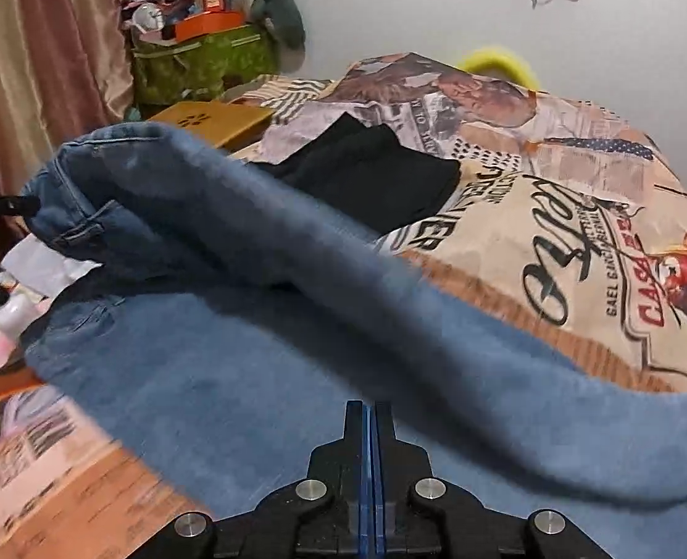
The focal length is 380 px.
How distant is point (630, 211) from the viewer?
0.450 meters

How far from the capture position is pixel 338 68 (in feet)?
5.102

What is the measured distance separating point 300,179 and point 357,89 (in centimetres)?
32.3

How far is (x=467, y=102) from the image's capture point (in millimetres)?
647

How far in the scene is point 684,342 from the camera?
289 millimetres

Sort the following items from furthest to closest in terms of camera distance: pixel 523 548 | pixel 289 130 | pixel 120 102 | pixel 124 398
pixel 120 102 > pixel 289 130 > pixel 124 398 > pixel 523 548

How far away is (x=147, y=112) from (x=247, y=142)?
126.5cm

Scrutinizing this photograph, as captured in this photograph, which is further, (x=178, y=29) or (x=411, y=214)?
(x=178, y=29)

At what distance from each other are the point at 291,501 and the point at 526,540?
5.0cm

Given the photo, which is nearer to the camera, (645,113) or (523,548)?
(523,548)

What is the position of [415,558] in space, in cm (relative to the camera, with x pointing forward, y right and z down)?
(5.7, 1.3, 5.2)

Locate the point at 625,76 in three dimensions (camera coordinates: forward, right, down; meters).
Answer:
(0.973, 1.011, -0.793)

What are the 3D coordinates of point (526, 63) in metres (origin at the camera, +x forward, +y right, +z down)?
(1.168, 0.675, -0.844)

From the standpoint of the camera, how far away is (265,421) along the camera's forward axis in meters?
0.172

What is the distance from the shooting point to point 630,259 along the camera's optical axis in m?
0.334

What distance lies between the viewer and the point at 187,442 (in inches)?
6.24

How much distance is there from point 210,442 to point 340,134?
52.9 centimetres

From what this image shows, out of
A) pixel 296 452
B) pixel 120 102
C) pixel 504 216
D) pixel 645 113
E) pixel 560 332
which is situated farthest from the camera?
pixel 120 102

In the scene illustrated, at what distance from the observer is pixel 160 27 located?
1.315m

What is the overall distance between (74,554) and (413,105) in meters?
0.750

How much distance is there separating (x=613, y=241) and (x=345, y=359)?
1.137ft

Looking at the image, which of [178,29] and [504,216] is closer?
[504,216]

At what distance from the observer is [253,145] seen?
62.9 cm
